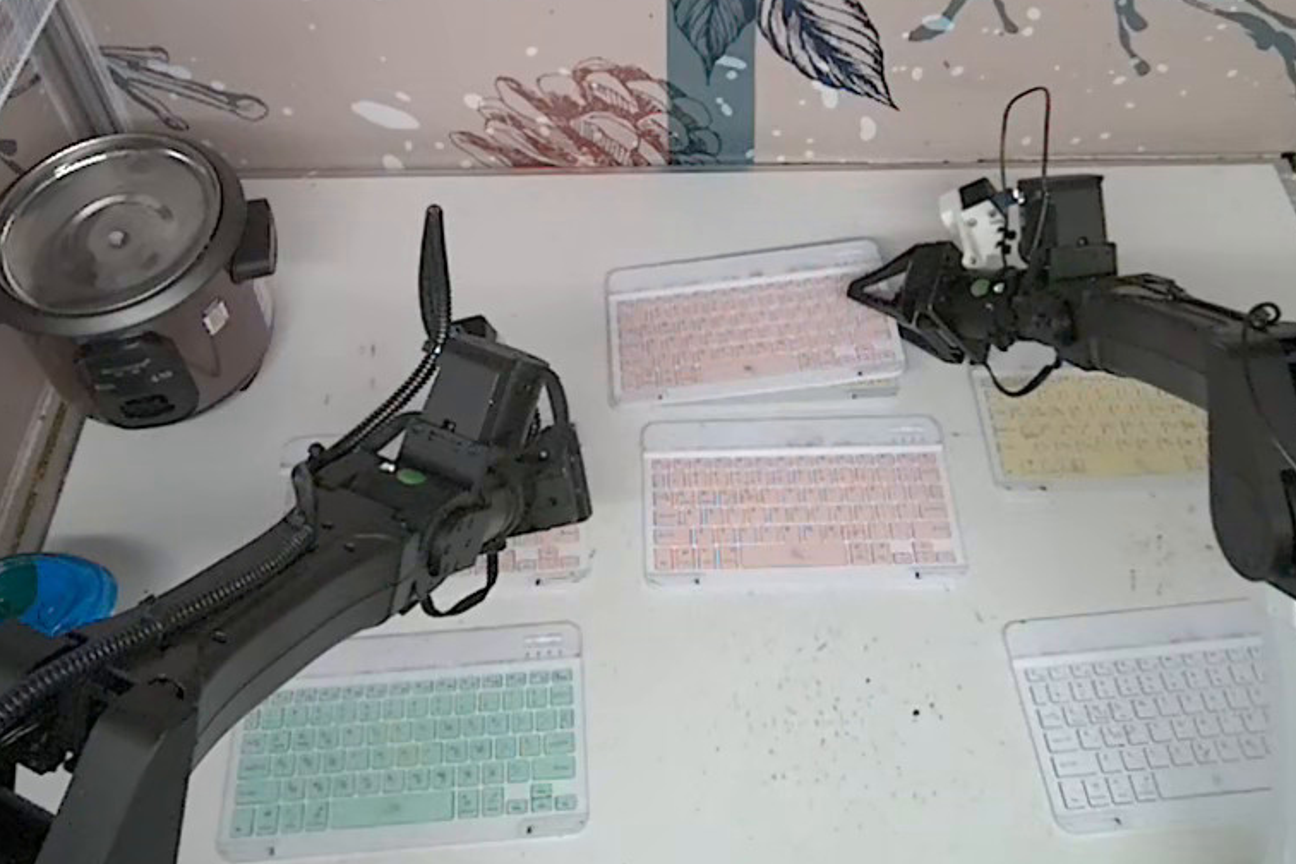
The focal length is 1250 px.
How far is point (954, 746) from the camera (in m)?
0.873
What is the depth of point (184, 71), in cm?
119.1
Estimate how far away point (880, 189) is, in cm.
125.8
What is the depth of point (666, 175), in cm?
127.5
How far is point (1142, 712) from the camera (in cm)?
88.3
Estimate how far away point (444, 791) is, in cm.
85.1
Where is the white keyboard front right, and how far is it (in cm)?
(1137, 714), 88.3 cm
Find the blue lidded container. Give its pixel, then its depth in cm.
(52, 590), 84.8 cm
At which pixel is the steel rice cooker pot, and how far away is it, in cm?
(144, 292), 91.7 cm
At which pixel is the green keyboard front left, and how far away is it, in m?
(420, 736), 0.879 m
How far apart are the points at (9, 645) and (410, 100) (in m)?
0.815
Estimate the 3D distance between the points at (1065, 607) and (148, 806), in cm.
69.5
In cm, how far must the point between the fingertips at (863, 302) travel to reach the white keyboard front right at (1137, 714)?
38.3
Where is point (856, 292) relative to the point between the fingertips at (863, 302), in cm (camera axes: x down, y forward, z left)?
-0.9, -2.8, 1.0
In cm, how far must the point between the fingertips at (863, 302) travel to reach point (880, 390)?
7.7
